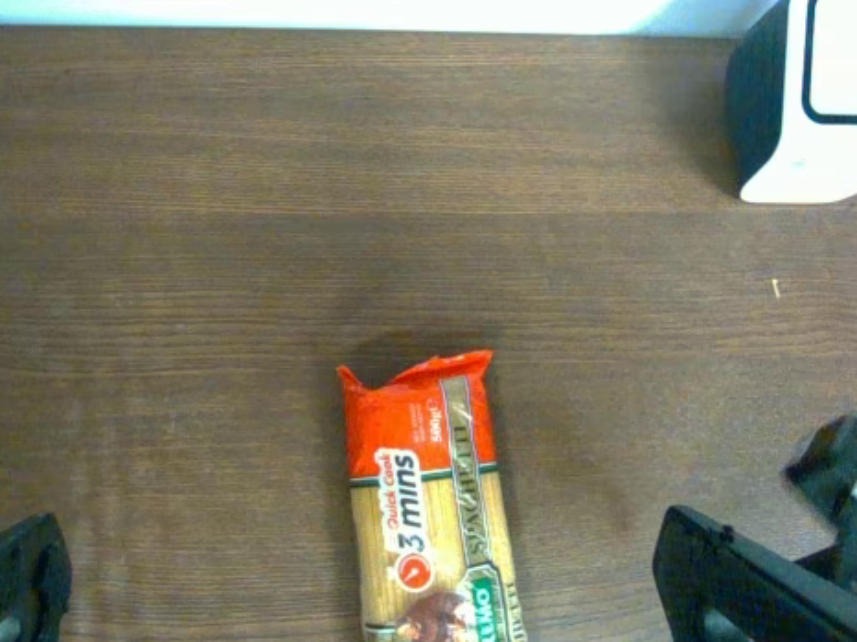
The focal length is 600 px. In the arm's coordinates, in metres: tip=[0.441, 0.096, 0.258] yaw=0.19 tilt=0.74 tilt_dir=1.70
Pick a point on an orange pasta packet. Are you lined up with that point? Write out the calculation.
Orange pasta packet: at (440, 598)
Spot straight below the gripper: (337, 514)
Gap right in the picture ≈ 0.055 m
Gap up in the picture ≈ -0.041 m
Picture right, in the arm's axes = (cos(yaw), sin(yaw)) = (cos(0.19), sin(0.19)) = (0.982, 0.189)
Picture up, in the arm's axes = (-sin(yaw), cos(yaw)) = (-0.189, 0.982)
Move = gap right × picture right + gap up × picture up = 0.055 × (0.982, 0.189) + (-0.041) × (-0.189, 0.982) = (0.062, -0.030) m
Target = tip + move = (0.441, 0.096) + (0.062, -0.030) = (0.503, 0.066) m
Length of the move = √(0.062² + (-0.030)²) = 0.069 m
Lined up (within 0.02 m)? 0.069 ≥ 0.02, so no
